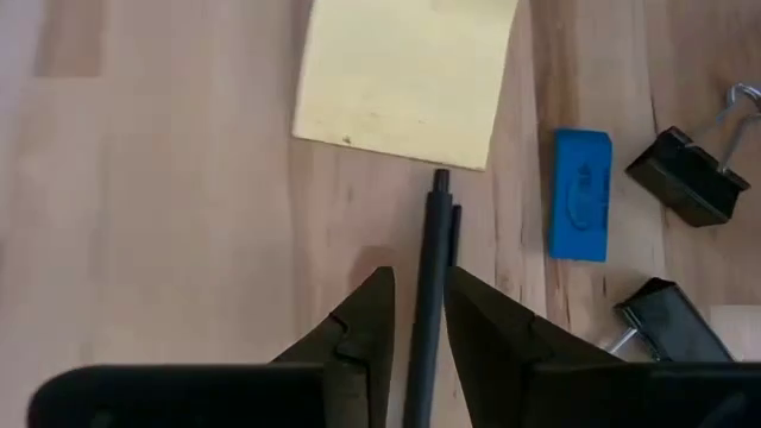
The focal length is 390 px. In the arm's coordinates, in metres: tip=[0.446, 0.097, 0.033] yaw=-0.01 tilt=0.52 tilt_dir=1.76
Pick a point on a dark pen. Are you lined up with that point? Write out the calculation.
Dark pen: at (425, 296)
Where the gripper would land: (426, 278)
Offset right in the image: about 0.000 m
Offset up in the image: about -0.007 m
Image right, in the arm's axes = (cos(yaw), sin(yaw)) = (cos(-0.01), sin(-0.01)) = (1.000, -0.010)
Image up, in the arm's axes = (-sin(yaw), cos(yaw)) = (0.010, 1.000)
Move = offset right * image right + offset up * image up = 0.000 * (1.000, -0.010) + (-0.007) * (0.010, 1.000) = (0.000, -0.007) m
Goal = tip + move = (0.446, 0.097) + (0.000, -0.007) = (0.446, 0.090) m
Length of the move = sqrt(0.000^2 + (-0.007)^2) = 0.007 m
Lined up (within 0.02 m)? 0.007 < 0.02, so yes
